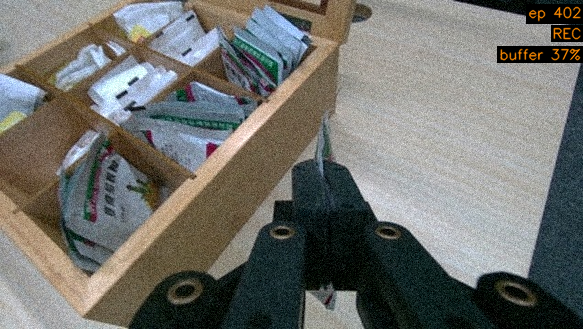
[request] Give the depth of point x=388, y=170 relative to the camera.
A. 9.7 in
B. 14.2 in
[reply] A
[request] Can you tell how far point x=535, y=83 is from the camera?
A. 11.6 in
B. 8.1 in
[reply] A
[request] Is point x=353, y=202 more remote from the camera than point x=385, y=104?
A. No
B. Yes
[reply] A
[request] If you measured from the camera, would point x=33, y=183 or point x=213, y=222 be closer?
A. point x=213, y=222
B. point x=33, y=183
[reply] A
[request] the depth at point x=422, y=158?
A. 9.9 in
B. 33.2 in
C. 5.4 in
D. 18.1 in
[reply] A
